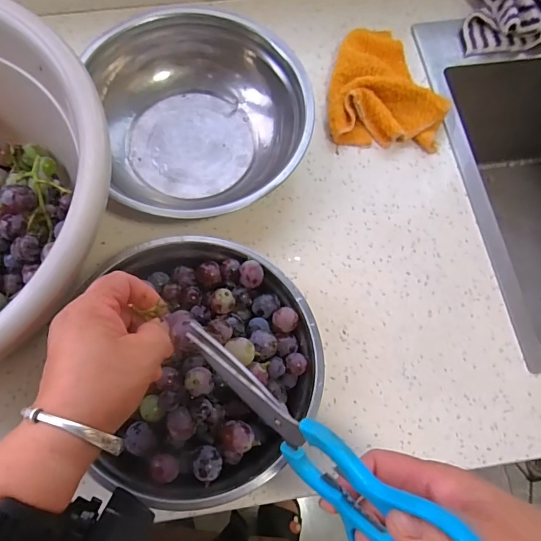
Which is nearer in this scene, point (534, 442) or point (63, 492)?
point (63, 492)

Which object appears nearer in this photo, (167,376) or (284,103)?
(167,376)

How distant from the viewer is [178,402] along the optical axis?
0.317 m

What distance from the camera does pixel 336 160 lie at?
0.495 meters

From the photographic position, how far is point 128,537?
214mm

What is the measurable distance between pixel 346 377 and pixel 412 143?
0.278 meters

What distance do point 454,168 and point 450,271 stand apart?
4.98 inches

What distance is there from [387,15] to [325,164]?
23.6cm

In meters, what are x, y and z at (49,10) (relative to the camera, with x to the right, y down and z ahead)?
(-0.271, -0.315, 0.525)

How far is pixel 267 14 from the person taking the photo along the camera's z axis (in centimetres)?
56.6

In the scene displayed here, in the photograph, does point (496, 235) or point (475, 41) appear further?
point (475, 41)

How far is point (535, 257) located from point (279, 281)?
0.559m

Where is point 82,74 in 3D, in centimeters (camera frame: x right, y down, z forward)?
(-14.4, -14.8, 32.4)

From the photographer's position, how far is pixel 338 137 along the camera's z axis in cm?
49.3

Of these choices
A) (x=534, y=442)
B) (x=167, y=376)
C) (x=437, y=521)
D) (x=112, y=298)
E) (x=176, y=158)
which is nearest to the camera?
(x=437, y=521)

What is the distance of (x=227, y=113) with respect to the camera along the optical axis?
500mm

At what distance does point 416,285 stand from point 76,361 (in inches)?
13.62

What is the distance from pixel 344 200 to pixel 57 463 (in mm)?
380

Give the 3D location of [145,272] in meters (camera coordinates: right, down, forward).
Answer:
(-0.117, 0.003, 0.385)

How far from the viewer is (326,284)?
43.8 centimetres

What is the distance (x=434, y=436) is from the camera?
15.54 inches

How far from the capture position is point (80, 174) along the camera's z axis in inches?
11.70

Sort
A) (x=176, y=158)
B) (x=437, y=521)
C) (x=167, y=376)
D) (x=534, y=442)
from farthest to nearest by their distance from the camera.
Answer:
(x=176, y=158) → (x=534, y=442) → (x=167, y=376) → (x=437, y=521)
